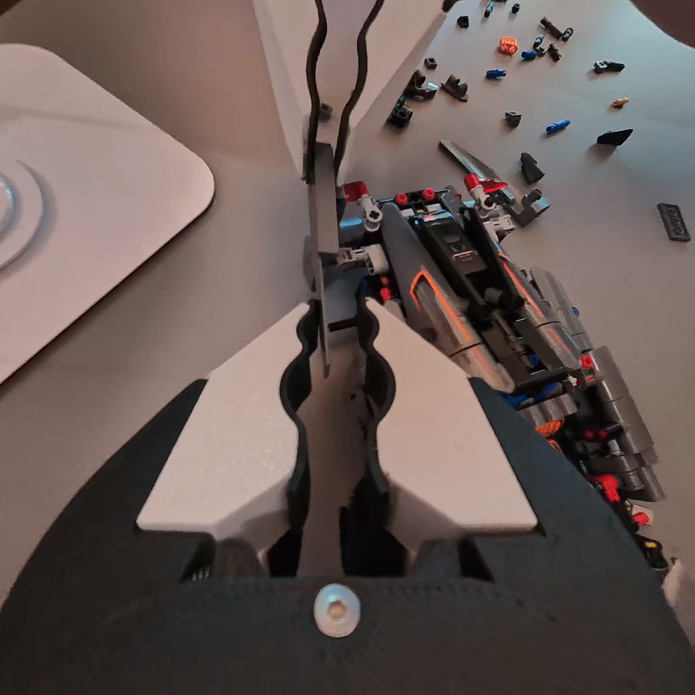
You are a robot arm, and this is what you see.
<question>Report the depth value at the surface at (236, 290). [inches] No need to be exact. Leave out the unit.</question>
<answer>8</answer>
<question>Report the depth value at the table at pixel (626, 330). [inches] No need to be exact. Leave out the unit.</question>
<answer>10</answer>
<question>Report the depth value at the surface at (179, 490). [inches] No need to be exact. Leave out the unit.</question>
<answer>3</answer>
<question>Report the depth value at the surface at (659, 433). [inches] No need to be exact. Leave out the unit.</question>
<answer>9</answer>
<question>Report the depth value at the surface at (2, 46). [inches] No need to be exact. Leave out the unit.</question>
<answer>9</answer>
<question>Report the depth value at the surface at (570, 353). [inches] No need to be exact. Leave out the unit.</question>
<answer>6</answer>
